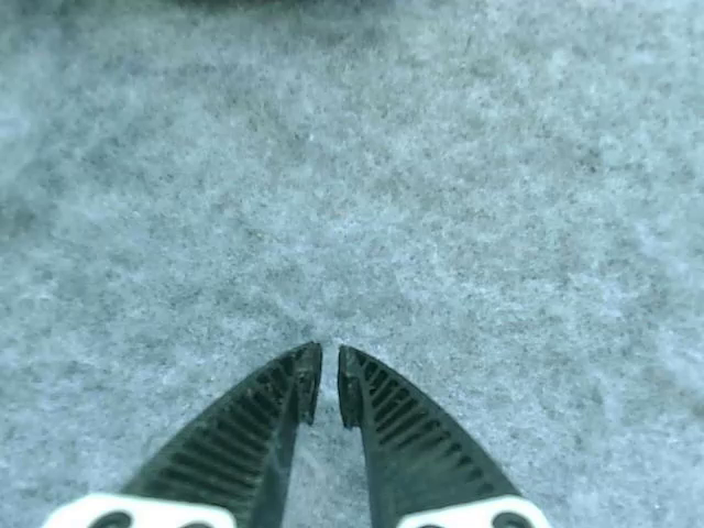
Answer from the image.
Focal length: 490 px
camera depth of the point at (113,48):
14.1 centimetres
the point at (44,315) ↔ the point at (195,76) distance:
7.7 centimetres
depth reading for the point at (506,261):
14.0 centimetres
